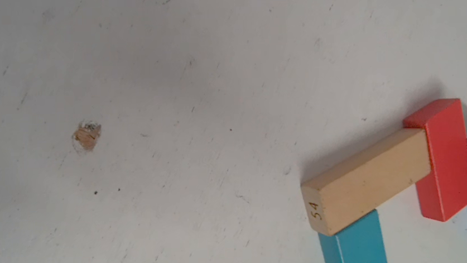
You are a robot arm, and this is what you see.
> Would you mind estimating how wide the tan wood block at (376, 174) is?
That'd be about 2.8 cm.
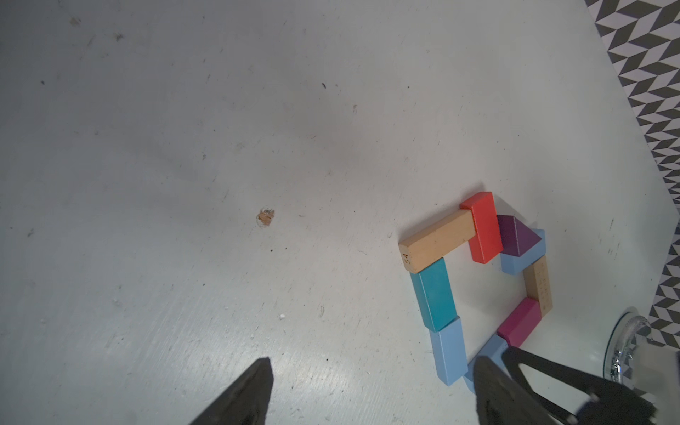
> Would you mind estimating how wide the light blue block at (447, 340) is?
That'd be about 3.3 cm.
